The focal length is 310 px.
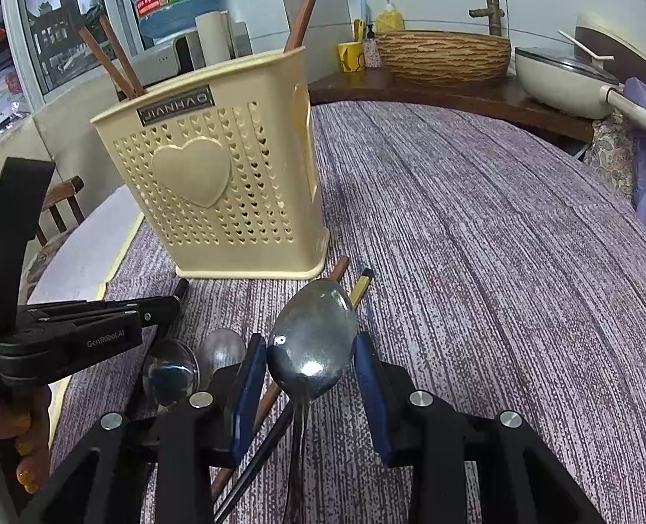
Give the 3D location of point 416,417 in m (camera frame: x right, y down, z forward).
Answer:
(0.025, 0.041, 0.072)

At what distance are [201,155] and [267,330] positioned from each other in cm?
11.9

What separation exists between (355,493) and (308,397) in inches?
2.55

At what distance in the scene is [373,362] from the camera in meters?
0.097

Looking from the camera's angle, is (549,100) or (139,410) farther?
(549,100)

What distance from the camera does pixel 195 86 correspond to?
0.430 ft

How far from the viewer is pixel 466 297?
193mm

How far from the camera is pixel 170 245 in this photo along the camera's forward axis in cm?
22.8

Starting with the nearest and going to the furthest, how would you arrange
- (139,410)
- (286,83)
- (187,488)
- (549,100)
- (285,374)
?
(187,488), (285,374), (286,83), (139,410), (549,100)

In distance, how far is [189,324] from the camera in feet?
0.687

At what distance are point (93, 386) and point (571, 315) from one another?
357 mm

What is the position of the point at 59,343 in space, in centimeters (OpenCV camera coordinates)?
(-10.5, 3.3, 8.6)

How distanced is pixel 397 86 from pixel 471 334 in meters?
0.679

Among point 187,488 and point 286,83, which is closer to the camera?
point 187,488

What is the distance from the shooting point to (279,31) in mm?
702

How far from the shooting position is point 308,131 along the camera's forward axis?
188 mm

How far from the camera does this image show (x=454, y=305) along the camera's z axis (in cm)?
19.1

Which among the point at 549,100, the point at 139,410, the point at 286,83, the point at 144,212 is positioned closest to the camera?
the point at 286,83

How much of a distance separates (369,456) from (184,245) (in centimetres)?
19.7

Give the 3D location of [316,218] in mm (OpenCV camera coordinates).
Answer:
(-4, -31, 218)

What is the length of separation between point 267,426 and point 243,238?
0.413ft

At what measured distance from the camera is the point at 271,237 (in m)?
0.207
